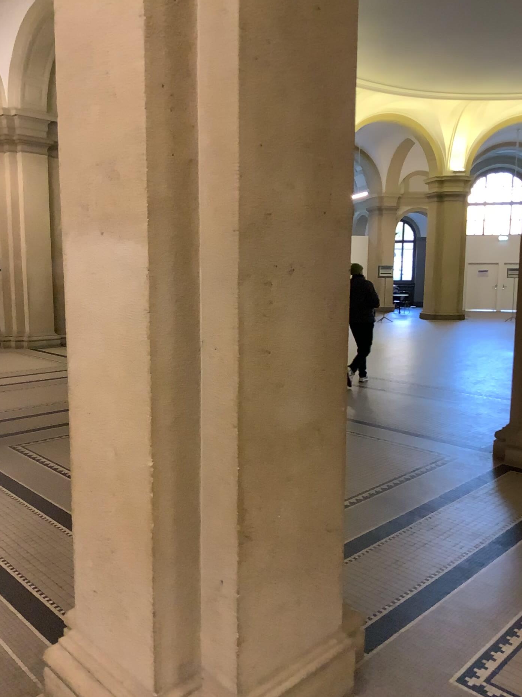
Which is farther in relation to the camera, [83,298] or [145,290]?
[83,298]

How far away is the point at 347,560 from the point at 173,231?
2.33 metres

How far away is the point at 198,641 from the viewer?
1.95 m

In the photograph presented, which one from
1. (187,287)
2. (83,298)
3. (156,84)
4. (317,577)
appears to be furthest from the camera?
(317,577)

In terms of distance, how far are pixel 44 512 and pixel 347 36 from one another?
132 inches

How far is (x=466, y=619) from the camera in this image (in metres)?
2.79

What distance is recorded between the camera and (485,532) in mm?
3731

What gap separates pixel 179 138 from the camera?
1764mm

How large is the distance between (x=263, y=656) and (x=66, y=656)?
0.77 metres

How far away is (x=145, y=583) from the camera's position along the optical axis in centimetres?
189

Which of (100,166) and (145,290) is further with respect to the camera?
(100,166)

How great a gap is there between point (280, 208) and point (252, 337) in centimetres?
40

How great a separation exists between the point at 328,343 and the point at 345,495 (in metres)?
2.54

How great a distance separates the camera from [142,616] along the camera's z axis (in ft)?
6.28

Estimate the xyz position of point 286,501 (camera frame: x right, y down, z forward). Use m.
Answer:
(0.08, 0.50, 1.97)

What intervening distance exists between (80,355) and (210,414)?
1.69ft

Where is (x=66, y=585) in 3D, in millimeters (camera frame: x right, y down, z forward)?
(-987, 1204, 3036)

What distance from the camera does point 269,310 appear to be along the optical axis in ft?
6.01

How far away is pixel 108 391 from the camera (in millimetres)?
1960

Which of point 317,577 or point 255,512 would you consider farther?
point 317,577

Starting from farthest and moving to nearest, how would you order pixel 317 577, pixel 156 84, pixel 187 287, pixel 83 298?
pixel 317 577 > pixel 83 298 > pixel 187 287 > pixel 156 84

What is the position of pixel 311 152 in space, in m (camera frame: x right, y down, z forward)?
(0.16, -0.62, 1.87)

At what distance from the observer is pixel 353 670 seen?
2.37 metres
